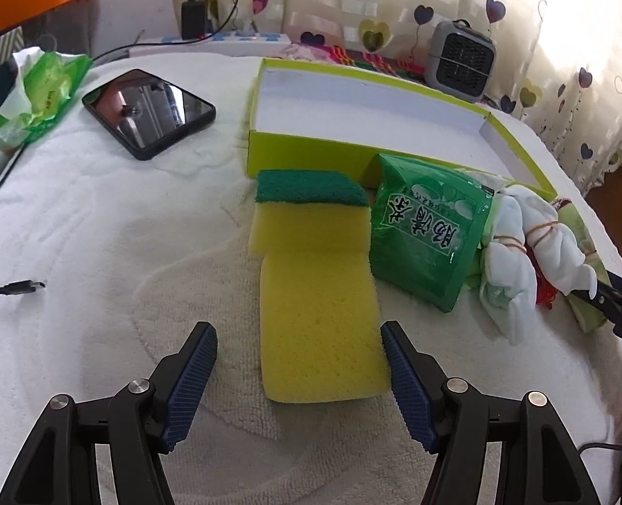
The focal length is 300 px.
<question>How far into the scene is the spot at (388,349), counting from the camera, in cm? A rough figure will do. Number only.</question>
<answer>10</answer>
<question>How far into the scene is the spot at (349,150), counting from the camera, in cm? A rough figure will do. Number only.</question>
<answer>17</answer>
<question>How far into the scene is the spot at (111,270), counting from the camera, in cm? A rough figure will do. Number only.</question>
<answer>13</answer>
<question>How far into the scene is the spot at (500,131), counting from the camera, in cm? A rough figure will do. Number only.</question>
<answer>27</answer>
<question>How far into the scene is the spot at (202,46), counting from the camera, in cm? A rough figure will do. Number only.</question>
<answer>34</answer>
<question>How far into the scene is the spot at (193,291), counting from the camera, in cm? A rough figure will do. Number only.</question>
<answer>13</answer>
